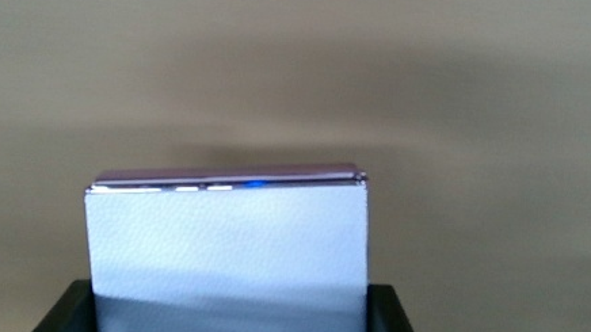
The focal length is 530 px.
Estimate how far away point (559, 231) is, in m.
0.22
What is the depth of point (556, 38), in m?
0.20
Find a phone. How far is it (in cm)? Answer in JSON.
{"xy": [229, 273], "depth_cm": 13.9}
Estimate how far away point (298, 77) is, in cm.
20.5
